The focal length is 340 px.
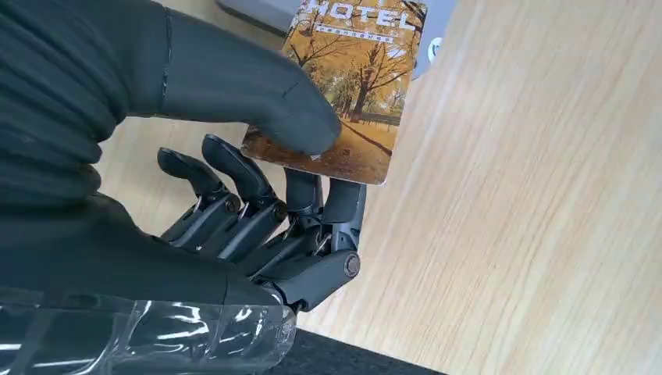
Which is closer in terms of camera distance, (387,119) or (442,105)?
(387,119)

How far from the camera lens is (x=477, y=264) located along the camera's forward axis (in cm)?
21.6

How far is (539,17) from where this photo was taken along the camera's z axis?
20.3cm

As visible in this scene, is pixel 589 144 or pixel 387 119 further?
pixel 589 144

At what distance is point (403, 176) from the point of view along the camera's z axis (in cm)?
20.2

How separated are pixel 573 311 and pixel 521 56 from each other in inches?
6.80

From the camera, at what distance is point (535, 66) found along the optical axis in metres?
0.206

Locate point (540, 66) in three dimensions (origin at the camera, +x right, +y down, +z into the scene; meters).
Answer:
(0.129, -0.076, 0.207)

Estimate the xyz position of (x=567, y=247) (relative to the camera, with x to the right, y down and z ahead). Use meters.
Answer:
(0.157, 0.038, 0.223)

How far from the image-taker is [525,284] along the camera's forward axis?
0.222 metres

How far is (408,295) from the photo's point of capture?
8.33 inches

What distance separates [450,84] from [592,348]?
0.208 m

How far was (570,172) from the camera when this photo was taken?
0.217 meters

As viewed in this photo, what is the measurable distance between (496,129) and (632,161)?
101 mm

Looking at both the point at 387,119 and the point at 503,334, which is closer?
the point at 387,119

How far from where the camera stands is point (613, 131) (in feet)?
0.715

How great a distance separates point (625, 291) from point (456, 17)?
218mm
